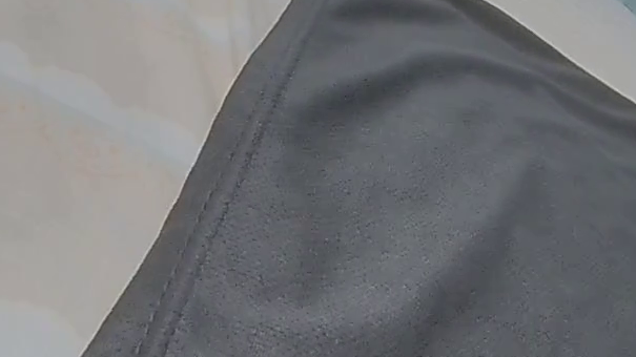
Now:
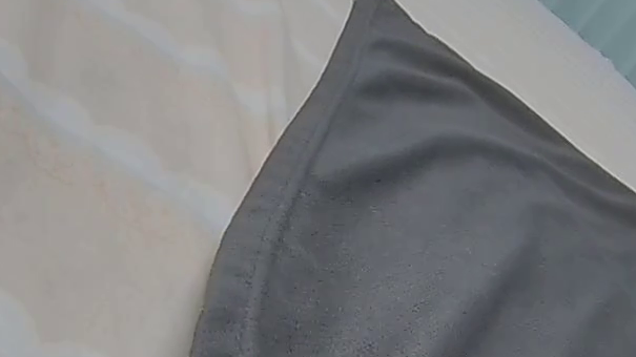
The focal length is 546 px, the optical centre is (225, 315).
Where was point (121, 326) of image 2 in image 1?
[65, 276]
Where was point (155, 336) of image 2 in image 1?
[105, 284]
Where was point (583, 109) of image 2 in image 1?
[579, 30]
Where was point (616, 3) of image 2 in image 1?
out of view
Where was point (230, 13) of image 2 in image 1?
out of view
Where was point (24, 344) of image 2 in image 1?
out of view
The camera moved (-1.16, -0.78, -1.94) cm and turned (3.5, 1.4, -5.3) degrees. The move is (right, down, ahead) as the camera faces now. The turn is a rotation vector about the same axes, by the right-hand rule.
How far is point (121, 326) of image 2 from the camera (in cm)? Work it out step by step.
Match in image 1: (65, 276)
Lens distortion: small
Corrected for the turn = (65, 276) rotated by (-3.5, -1.4, 5.3) degrees = (54, 294)
Parallax in x = 54 - 121 = -67 px
Pixels from centre = 54 - 225 = -171 px
Depth = (focal length * move right - pixels from centre * move ahead) / parallax = (546 * (-1.16) - (-171) * (-1.94)) / (-67) = (-633.36 - 331.74) / (-67) = -965.1 / (-67) = 14.4 cm
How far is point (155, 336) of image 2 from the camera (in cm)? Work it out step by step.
Match in image 1: (105, 284)
Lens distortion: small
Corrected for the turn = (105, 284) rotated by (-3.5, -1.4, 5.3) degrees = (93, 306)
Parallax in x = 93 - 155 = -62 px
Pixels from centre = 93 - 225 = -132 px
Depth = (focal length * move right - pixels from centre * move ahead) / parallax = (546 * (-1.16) - (-132) * (-1.94)) / (-62) = (-633.36 - 256.08) / (-62) = -889.44 / (-62) = 14.3 cm
